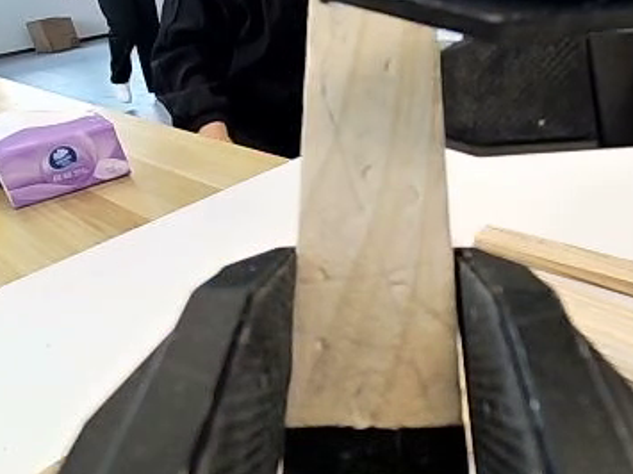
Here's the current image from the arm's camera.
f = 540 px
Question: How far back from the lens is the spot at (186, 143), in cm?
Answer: 71.7 centimeters.

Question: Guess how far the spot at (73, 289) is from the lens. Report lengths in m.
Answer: 0.409 meters.

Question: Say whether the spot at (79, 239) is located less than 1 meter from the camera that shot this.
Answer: Yes.

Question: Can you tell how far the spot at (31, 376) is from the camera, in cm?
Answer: 33.5 centimeters.

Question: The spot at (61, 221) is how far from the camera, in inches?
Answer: 21.9 inches.

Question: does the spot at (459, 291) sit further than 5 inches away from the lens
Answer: No.

